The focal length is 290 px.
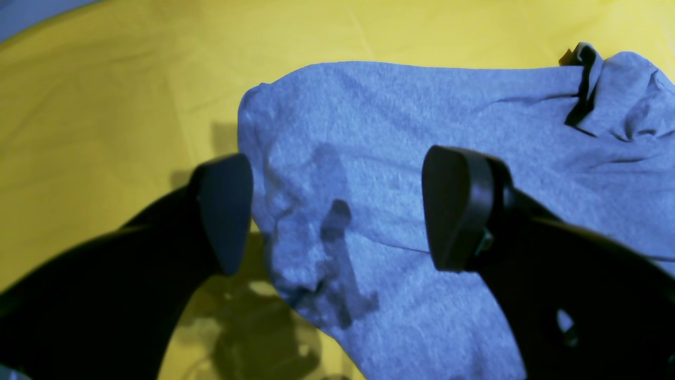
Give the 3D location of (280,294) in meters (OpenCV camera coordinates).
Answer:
(-0.054, 0.088, 0.248)

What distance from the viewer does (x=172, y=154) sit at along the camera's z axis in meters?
0.289

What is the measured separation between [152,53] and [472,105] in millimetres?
352

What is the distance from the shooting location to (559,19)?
0.371 meters

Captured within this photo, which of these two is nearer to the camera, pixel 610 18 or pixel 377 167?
pixel 377 167

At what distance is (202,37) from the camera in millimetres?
316

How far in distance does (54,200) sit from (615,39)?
68.1cm

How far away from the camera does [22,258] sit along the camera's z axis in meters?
0.257

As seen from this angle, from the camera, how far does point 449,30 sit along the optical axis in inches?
13.67

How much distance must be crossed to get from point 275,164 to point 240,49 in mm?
157

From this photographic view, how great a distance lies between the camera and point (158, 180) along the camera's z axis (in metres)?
0.283

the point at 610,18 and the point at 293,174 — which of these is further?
the point at 610,18

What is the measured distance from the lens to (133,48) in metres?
0.307

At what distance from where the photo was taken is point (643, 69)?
322mm

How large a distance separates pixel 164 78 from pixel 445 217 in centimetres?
33.7

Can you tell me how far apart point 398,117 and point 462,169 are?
237 mm

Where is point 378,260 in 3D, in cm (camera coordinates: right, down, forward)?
(3.2, 6.1, 25.9)

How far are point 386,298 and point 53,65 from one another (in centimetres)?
41.5

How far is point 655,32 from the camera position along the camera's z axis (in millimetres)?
386

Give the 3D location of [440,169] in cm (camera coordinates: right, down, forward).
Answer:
(3.0, -0.7, 9.0)

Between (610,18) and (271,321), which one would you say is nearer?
(271,321)
